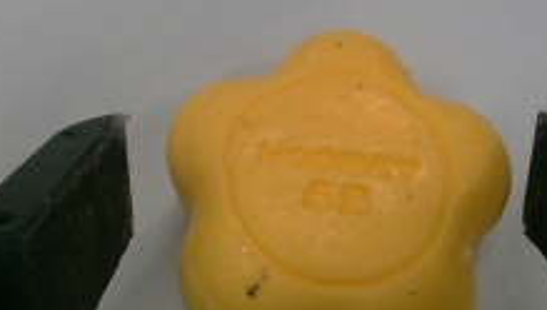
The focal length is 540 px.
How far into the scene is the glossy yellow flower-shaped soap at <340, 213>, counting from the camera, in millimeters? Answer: 91 mm
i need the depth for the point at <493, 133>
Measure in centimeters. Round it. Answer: 10 cm
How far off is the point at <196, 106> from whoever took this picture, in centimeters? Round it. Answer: 10 cm
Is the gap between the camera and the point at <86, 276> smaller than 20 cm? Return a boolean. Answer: true
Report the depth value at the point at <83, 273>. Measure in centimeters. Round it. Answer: 8 cm
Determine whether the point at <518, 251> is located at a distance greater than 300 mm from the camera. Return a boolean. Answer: false
